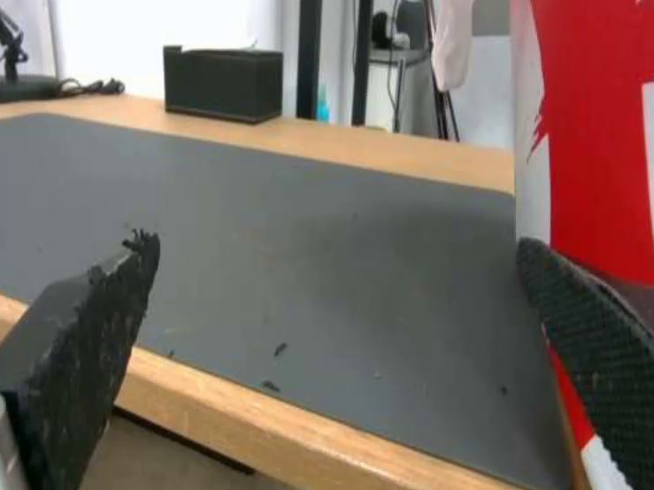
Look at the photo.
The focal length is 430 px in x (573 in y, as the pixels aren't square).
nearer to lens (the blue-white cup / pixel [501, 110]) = no blue-white cup visible
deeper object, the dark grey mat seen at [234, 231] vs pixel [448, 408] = the dark grey mat seen at [234, 231]
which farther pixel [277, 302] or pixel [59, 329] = pixel [277, 302]
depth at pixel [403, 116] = 232.1 cm
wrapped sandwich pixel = no wrapped sandwich in view
